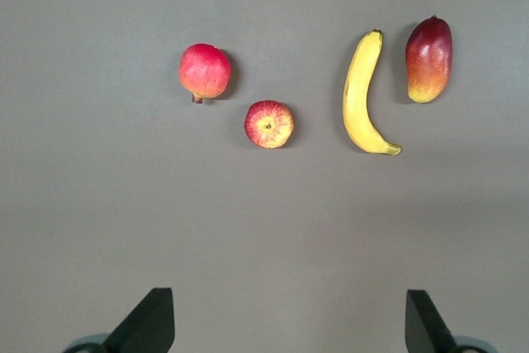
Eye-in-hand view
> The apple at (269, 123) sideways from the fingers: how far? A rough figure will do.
Estimate: 6 cm to the left.
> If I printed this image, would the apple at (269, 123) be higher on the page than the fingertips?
Yes.
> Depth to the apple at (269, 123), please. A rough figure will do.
It's roughly 58 cm from the lens.
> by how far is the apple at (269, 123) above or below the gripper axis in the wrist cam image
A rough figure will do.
I'd say 8 cm up.
